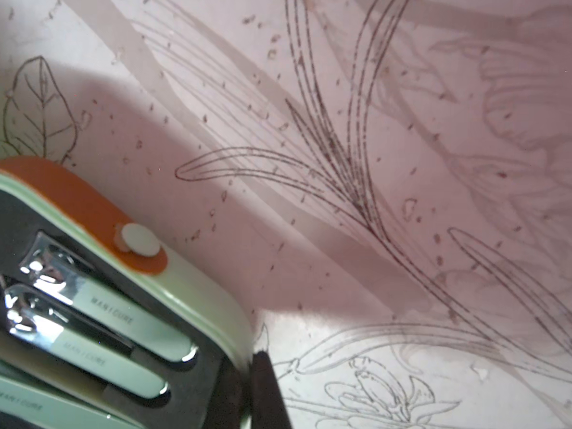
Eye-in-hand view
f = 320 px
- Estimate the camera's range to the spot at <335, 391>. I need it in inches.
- about 4.8 in
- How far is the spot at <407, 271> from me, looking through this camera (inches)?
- about 4.1 in
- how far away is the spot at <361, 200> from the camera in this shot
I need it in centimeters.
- about 9.8 cm
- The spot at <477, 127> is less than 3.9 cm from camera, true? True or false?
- false
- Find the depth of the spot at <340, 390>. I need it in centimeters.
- about 12.1 cm
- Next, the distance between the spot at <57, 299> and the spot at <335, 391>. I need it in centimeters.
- about 9.6 cm
